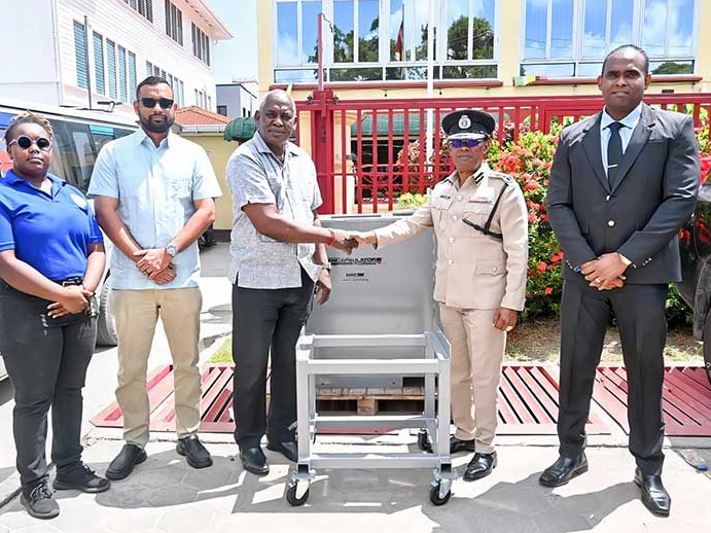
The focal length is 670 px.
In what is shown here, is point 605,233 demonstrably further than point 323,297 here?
No

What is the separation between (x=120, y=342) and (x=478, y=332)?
1.90m

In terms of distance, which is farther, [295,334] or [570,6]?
[570,6]

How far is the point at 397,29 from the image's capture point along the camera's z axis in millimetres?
16523

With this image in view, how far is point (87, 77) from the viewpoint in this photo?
17.2 metres

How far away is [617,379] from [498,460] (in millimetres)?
1738

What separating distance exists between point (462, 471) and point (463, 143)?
172 cm

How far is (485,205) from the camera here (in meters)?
3.40

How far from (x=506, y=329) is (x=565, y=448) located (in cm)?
70

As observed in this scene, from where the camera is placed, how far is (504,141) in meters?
6.68

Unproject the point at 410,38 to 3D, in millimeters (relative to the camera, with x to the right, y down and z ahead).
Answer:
(1357, -5684, 16735)

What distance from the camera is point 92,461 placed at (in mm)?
3745

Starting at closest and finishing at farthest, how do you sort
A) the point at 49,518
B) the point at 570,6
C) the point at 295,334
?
the point at 49,518, the point at 295,334, the point at 570,6

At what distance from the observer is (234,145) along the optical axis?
14483 millimetres

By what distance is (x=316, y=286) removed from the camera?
12.7 feet

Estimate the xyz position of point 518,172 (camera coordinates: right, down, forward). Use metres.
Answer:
(1.46, -0.84, 6.04)

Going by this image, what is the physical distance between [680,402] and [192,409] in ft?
10.3

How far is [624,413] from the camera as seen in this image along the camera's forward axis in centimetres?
432

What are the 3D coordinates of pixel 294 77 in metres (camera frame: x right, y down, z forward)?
(-1.52, -4.72, 16.70)

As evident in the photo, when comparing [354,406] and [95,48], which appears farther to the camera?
[95,48]

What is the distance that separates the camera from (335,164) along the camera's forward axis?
6.72 meters

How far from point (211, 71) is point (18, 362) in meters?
29.6

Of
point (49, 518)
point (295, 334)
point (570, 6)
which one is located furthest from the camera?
point (570, 6)
